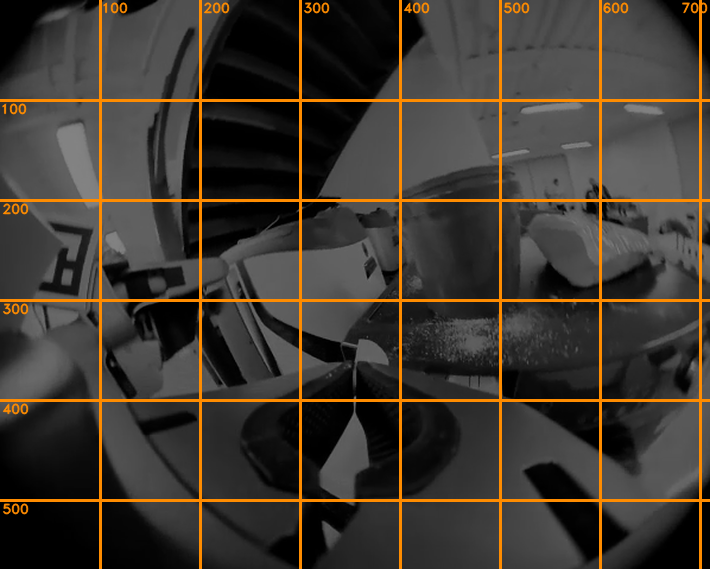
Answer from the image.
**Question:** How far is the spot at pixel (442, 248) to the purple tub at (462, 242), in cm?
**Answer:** 2.4

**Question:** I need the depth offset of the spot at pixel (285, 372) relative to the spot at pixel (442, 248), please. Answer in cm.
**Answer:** 35.1

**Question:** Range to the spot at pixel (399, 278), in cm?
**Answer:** 41.2

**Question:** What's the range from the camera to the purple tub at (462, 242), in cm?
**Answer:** 16.9

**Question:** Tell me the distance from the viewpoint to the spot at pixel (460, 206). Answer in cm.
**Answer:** 15.3

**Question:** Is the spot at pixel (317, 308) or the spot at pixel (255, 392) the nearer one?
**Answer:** spot at pixel (255, 392)

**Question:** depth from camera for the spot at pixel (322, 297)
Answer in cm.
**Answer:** 46.0

